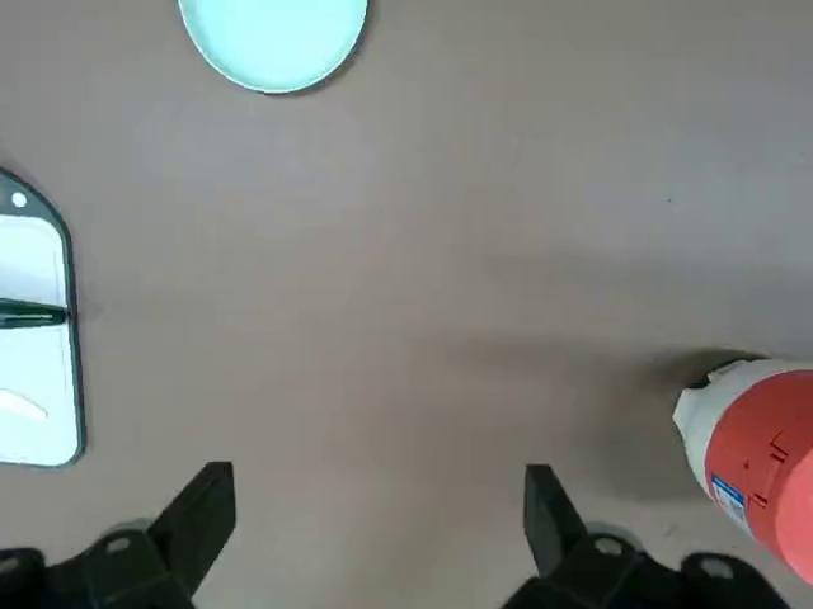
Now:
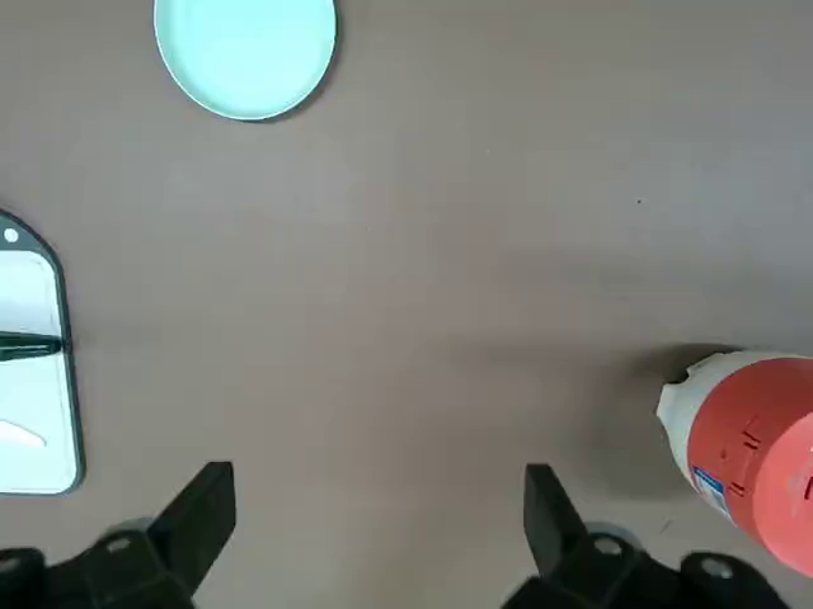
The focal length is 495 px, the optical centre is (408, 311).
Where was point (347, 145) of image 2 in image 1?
[370, 124]
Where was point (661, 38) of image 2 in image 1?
[706, 27]
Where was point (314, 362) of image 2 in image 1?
[324, 347]
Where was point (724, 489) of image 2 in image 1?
[745, 499]
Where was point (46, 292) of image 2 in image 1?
[53, 260]
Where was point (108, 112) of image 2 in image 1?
[124, 76]
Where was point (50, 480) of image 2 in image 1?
[49, 452]
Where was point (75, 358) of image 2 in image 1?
[80, 330]
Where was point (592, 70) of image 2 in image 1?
[631, 58]
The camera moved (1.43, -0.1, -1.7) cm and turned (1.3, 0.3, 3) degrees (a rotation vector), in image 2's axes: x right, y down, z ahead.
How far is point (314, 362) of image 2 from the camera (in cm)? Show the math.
Same point in image 1: (324, 347)
Lens distortion: small
Without the rotation = (324, 347) rotated by (-1.3, -0.3, -3) degrees = (323, 363)
Shift in x = 323 - 314 = 9 px, too small to triangulate
Depth by eye: about 57.7 cm
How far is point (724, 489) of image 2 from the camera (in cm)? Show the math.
Same point in image 1: (745, 499)
Lens distortion: small
Without the rotation = (745, 499) rotated by (-1.3, -0.3, -3) degrees = (754, 493)
Shift in x = 754 - 724 = 30 px
Pixels from centre = 754 - 408 = 346 px
Depth = (focal length * move right - pixels from centre * move ahead) / shift = (495 * 1.43 - 346 * (-1.7)) / 30 = (707.85 - (-588.2)) / 30 = 1296.05 / 30 = 43.2 cm
